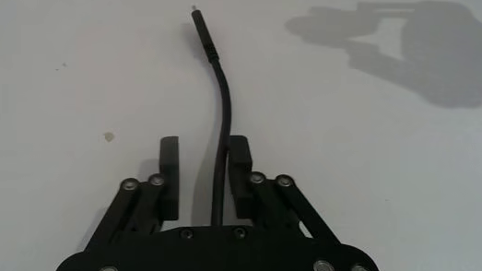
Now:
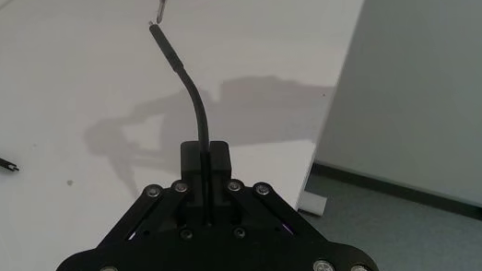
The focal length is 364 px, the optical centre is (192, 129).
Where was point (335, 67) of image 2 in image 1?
out of view
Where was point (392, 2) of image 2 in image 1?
out of view
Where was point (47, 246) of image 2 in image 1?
[74, 209]
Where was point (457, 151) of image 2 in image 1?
out of view
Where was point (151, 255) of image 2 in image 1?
on the gripper
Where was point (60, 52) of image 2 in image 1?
out of view
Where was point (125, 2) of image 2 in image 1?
out of view
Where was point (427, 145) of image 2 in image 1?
out of view
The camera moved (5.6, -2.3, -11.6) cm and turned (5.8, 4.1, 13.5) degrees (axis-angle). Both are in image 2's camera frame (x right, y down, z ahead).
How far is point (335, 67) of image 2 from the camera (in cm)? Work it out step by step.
Same point in image 1: out of view, so can't triangulate
Depth by eye ≈ 35.5 cm
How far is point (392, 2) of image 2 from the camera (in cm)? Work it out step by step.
Same point in image 1: out of view, so can't triangulate
Depth by eye ≈ 79.0 cm
